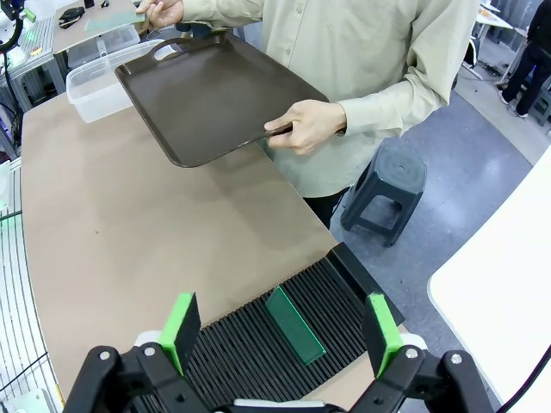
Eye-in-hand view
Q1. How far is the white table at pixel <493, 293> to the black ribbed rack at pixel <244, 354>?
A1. About 54.1cm

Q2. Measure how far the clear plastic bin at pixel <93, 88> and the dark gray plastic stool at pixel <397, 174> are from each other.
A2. About 128.7cm

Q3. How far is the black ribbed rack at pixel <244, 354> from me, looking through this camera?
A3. About 44.8cm

